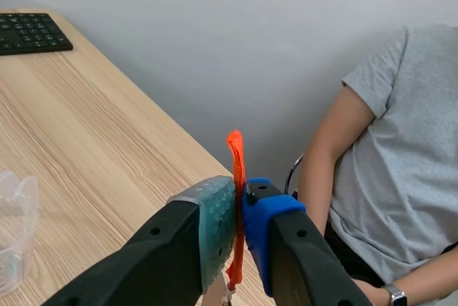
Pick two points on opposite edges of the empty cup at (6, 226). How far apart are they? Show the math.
Physical span ≈ 12.8 cm
Endpoints: (6, 171), (6, 294)
Span in pixels = 294 - 171 = 123 px
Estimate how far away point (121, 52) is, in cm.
86.4
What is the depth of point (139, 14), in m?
0.807
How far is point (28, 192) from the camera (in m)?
0.386
